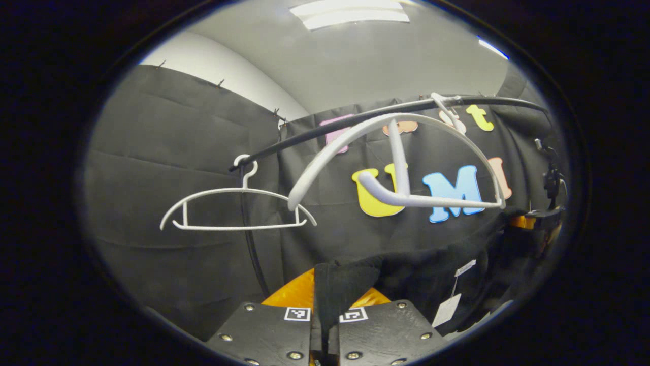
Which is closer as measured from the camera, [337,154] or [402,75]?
[337,154]

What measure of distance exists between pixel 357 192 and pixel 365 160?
0.220 m

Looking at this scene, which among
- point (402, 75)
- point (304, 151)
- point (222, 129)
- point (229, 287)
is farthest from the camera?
point (402, 75)

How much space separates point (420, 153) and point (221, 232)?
3.755 ft

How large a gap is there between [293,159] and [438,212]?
949 millimetres

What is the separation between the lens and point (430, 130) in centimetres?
78.9

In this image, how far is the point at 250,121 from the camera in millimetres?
979

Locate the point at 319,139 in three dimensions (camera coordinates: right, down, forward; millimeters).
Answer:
(-32, -356, 1074)

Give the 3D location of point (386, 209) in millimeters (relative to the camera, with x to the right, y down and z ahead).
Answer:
(317, 139, 785)

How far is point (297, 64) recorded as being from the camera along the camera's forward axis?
1.681 metres

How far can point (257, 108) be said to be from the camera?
1081mm

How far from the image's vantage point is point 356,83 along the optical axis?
78.74 inches

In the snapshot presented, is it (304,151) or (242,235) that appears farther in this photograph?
(304,151)

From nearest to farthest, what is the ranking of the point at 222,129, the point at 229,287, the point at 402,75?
the point at 229,287
the point at 222,129
the point at 402,75

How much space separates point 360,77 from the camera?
6.102ft

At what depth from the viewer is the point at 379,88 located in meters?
2.030

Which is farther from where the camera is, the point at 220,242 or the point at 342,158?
the point at 342,158

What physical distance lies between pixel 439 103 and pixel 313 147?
3.106 ft

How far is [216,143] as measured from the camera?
2.308 ft

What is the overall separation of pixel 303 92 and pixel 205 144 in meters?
2.227

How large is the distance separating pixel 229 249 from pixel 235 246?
40 mm

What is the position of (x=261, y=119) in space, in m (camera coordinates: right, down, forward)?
(-0.486, -0.574, 1.094)

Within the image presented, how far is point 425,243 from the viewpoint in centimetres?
63.4
